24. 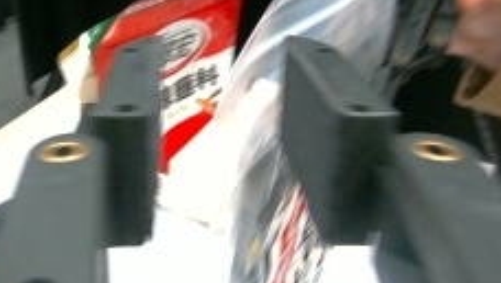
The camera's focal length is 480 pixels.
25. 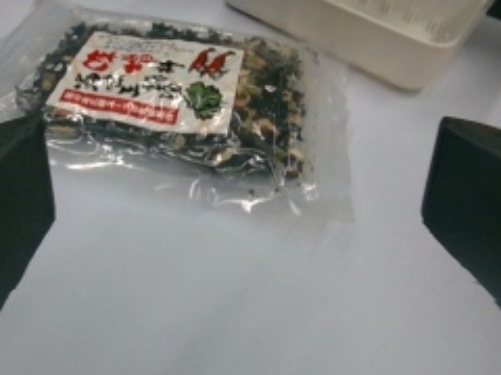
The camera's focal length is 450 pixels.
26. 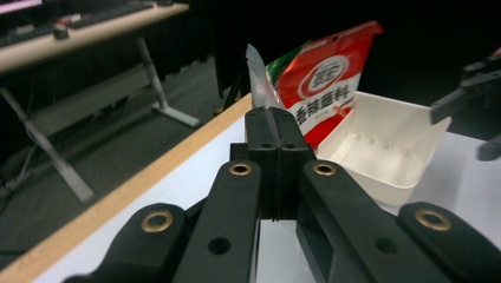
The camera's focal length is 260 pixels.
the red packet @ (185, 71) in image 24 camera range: 46cm.
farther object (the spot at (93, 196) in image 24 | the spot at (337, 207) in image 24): The spot at (337, 207) in image 24.
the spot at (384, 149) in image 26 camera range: 45cm.
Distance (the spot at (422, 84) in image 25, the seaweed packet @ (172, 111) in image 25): 22cm.
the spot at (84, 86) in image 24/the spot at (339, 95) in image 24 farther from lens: The spot at (84, 86) in image 24.
